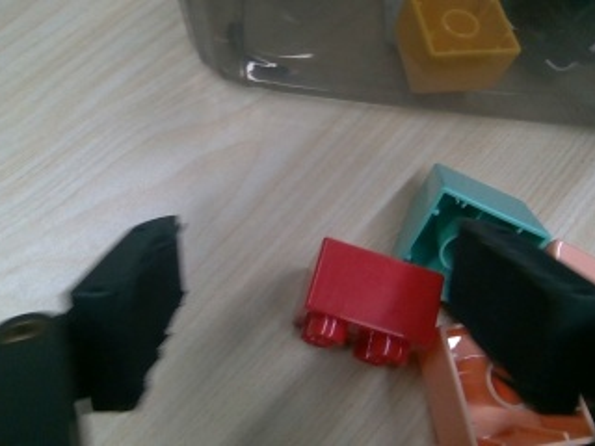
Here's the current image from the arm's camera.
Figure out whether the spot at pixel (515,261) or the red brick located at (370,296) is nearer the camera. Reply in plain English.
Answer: I'd say the spot at pixel (515,261).
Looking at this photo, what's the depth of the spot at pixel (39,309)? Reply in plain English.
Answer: About 119 millimetres.
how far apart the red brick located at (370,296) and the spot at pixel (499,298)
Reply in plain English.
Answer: 30 millimetres or so.
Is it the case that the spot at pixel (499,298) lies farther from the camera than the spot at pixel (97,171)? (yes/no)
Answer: No
